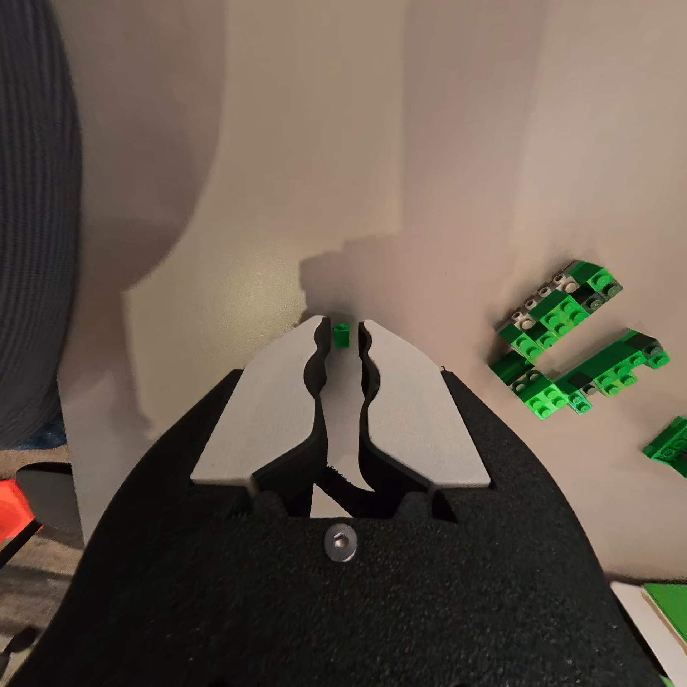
Seen from the camera, the worktop near (427,167) lies at a depth of 4.8 inches.
The distance from the worktop near (427,167) to the small green brick near (341,335) is 3.3 inches.
The estimated distance from pixel (243,44) to pixel (235,447) is 5.5 inches.
In camera coordinates, pixel (558,120) has a depth of 4.5 inches.
